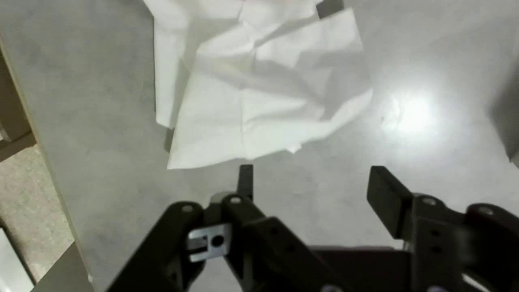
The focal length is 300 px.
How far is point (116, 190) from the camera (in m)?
0.434
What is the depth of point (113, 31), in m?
0.309
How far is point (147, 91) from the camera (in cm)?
33.9
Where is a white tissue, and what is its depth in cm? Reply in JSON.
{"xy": [276, 88], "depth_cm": 27.1}
